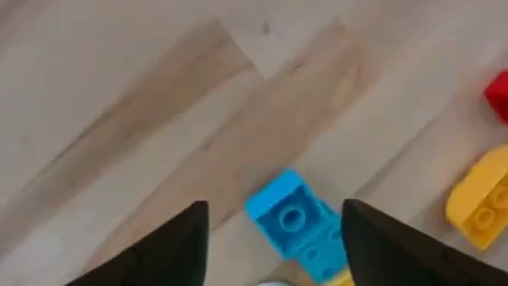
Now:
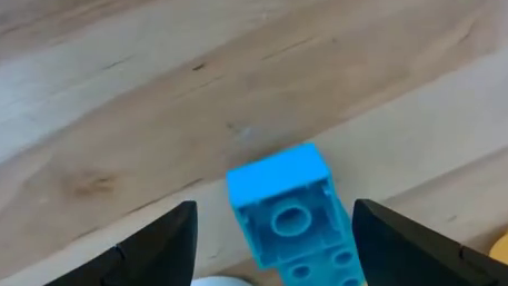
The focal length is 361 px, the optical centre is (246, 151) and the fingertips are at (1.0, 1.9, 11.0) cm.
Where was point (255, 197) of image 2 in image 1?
[265, 209]
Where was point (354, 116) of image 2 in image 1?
[311, 143]
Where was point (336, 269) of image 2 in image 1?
[335, 245]
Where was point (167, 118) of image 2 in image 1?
[198, 181]
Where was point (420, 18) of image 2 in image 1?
[325, 77]
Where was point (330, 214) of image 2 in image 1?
[315, 207]
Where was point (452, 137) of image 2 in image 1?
[381, 136]
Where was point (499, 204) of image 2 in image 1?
[438, 170]
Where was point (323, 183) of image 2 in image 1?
[302, 188]
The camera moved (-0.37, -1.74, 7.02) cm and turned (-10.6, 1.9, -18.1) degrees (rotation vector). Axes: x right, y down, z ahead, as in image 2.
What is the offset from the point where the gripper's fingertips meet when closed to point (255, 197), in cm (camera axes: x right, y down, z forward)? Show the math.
Match in image 1: (265, 209)
Lens distortion: small
With the camera's turn undone = (265, 209) rotated by (10.6, -1.9, 18.1) degrees = (245, 144)
Parallax in y = 144 - 197 = -53 px
Pixels from centre = 144 - 151 = -7 px
Depth = (focal length * move down - pixels from centre * move ahead) / parallax = (361 * (-1.74) - (-7) * 7.02) / (-53) = (-628.14 - (-49.14)) / (-53) = -579 / (-53) = 10.9 cm
Right of the camera = (x - centre x) * depth / focal length = (255 - 246) * 10.9 / 361 = 0.3 cm
Down from the camera = (y - centre y) * depth / focal length = (197 - 151) * 10.9 / 361 = 1.4 cm
From the fingertips = (right, down, depth) - fingertips = (0.3, 1.4, 10.9) - (1.0, 1.9, 11.0) = (-0.7, -0.5, -0.1) cm
Between the fingers? yes
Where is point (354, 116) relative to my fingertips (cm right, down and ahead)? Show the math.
Match in image 1: (311, 143)
Lens distortion: small
With the camera's turn undone = (311, 143) rotated by (10.6, -1.9, 18.1) degrees = (310, 96)
Parallax in x = 310 - 354 = -44 px
Pixels from centre = 310 - 246 = 64 px
Depth = (focal length * move right - pixels from centre * move ahead) / parallax = (361 * (-0.37) - 64 * 7.02) / (-44) = (-133.57 - 449.28) / (-44) = -582.85 / (-44) = 13.2 cm
Right of the camera = (x - centre x) * depth / focal length = (354 - 246) * 13.2 / 361 = 3.9 cm
Down from the camera = (y - centre y) * depth / focal length = (116 - 151) * 13.2 / 361 = -1.3 cm
From the fingertips = (right, down, depth) - fingertips = (3.9, -1.3, 13.2) - (1.0, 1.9, 11.0) = (2.9, -3.2, 2.2) cm
Between the fingers? no
